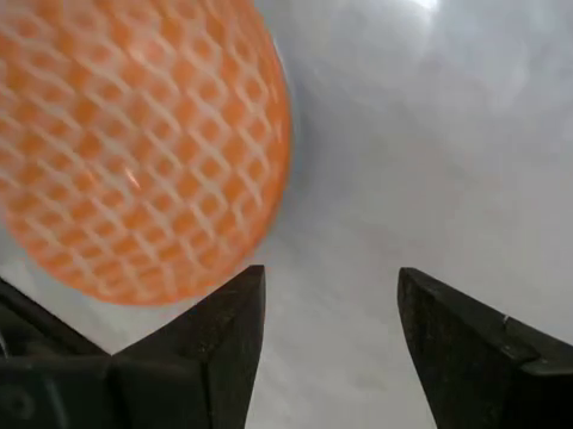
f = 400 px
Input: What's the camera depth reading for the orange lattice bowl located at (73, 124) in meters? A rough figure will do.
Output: About 0.16 meters from the camera.
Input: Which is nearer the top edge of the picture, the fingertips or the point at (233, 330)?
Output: The fingertips are nearer the top of the picture than the point at (233, 330).
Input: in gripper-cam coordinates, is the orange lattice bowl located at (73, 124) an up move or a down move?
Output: I'd say up.
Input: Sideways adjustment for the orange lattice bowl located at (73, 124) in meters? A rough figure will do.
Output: That's 0.11 meters to the left.
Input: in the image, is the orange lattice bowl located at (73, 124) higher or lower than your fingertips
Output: In the image, the orange lattice bowl located at (73, 124) appears higher than the fingertips.
